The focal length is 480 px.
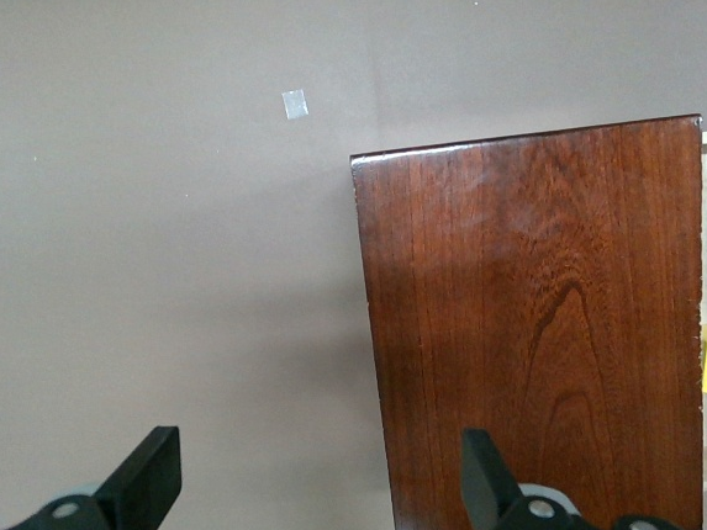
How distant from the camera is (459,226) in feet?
1.176

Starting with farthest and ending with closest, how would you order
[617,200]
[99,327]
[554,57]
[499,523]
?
[99,327], [554,57], [617,200], [499,523]

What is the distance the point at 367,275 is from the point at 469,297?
81 mm

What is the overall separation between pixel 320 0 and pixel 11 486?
0.730 metres

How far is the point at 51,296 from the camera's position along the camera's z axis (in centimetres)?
58.8

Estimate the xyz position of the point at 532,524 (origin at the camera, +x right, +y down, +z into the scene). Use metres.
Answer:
(0.037, 0.054, 0.099)

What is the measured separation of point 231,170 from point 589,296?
1.312 ft

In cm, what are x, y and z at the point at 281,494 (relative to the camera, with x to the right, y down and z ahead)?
(-9.5, 30.4, 63.1)

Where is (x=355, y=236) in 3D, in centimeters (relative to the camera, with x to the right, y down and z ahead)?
(0.3, -3.4, 56.9)

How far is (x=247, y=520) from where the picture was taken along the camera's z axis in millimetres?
639

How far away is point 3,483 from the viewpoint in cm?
63.2

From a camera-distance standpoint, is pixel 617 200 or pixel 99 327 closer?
pixel 617 200

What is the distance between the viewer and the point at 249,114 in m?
0.546

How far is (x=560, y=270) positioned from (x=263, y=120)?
14.28 inches

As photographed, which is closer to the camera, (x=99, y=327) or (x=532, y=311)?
(x=532, y=311)

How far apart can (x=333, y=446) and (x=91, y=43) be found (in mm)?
563

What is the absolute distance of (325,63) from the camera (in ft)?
1.758

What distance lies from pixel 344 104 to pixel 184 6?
0.684 feet

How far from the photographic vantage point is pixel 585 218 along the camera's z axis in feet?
1.169

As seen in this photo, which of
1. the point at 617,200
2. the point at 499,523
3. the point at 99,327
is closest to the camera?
the point at 499,523

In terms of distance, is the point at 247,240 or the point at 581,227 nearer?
the point at 581,227

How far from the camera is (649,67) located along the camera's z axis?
0.531m

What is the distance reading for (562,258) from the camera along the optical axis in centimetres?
36.2
